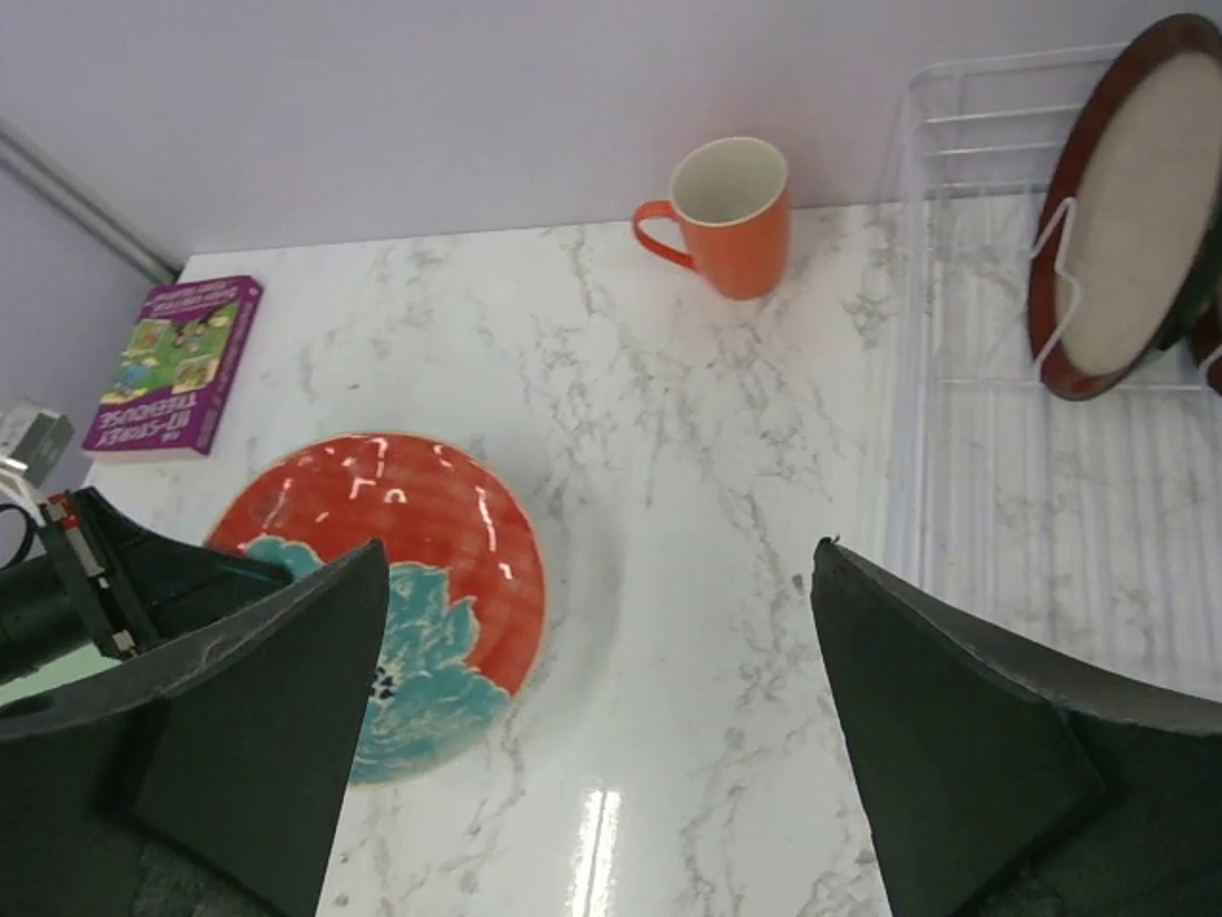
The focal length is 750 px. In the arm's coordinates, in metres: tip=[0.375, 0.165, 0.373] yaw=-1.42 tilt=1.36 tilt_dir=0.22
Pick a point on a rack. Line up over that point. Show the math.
Rack: pixel (1062, 520)
Spot straight below the gripper: (775, 758)
Error right in the picture: about 0.191 m
Error up in the picture: about 0.130 m
Picture right, in the arm's axes = (cos(yaw), sin(yaw)) = (cos(-1.42), sin(-1.42)) = (0.150, -0.989)
Picture up, in the arm's axes = (-sin(yaw), cos(yaw)) = (0.989, 0.150)
Move = error right * picture right + error up * picture up = 0.191 * (0.150, -0.989) + 0.130 * (0.989, 0.150) = (0.157, -0.169) m
New position = tip + move = (0.375, 0.165) + (0.157, -0.169) = (0.532, -0.004) m
Distance to move = sqrt(0.157^2 + (-0.169)^2) = 0.231 m
Lined up before the move (within 0.02 m)? 0.231 >= 0.02, so no
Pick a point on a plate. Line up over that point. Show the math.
Plate: pixel (468, 593)
Spot straight below the gripper: (775, 758)
Error right in the picture: about -0.175 m
Error up in the picture: about 0.097 m
Picture right, in the arm's axes = (cos(yaw), sin(yaw)) = (cos(-1.42), sin(-1.42)) = (0.150, -0.989)
Picture up, in the arm's axes = (-sin(yaw), cos(yaw)) = (0.989, 0.150)
Move = error right * picture right + error up * picture up = -0.175 * (0.150, -0.989) + 0.097 * (0.989, 0.150) = (0.070, 0.188) m
New position = tip + move = (0.375, 0.165) + (0.070, 0.188) = (0.445, 0.353) m
Distance to move = sqrt(0.070^2 + 0.188^2) = 0.201 m
Lined up before the move (within 0.02 m)? 0.201 >= 0.02, so no
